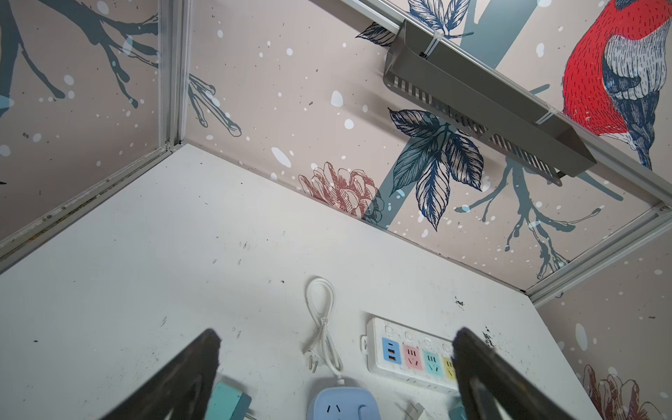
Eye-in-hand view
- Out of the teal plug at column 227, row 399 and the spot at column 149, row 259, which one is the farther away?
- The spot at column 149, row 259 is more distant.
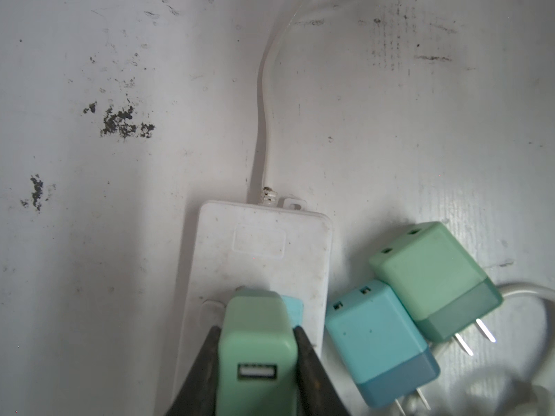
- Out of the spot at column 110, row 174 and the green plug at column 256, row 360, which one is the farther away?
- The spot at column 110, row 174 is more distant.
